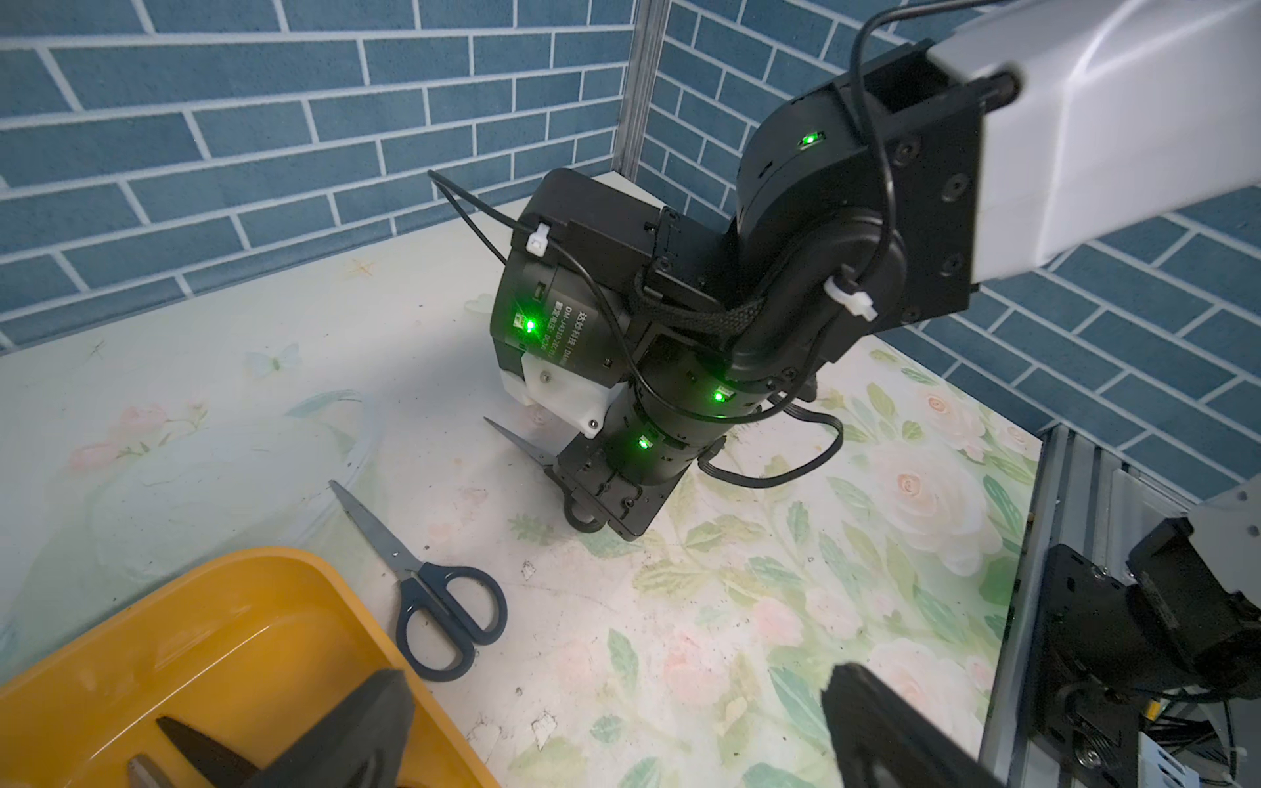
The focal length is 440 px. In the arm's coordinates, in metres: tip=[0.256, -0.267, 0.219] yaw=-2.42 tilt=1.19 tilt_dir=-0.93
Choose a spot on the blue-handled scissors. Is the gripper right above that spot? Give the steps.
Blue-handled scissors: pixel (422, 578)
Going straight down, the gripper lands at: (544, 766)
Offset right in the picture: about -0.092 m
Offset up in the picture: about 0.093 m
Picture right, in the arm's axes = (cos(yaw), sin(yaw)) = (cos(-2.42), sin(-2.42)) = (-0.751, -0.661)
Picture up, in the arm's axes = (-sin(yaw), cos(yaw)) = (0.661, -0.751)
Move = offset right * picture right + offset up * picture up = -0.092 * (-0.751, -0.661) + 0.093 * (0.661, -0.751) = (0.131, -0.009) m
Goal = tip + move = (0.256, -0.267) + (0.131, -0.009) = (0.387, -0.276) m
Distance to move = sqrt(0.131^2 + (-0.009)^2) = 0.131 m
Lined up (within 0.02 m)? 0.131 >= 0.02, so no
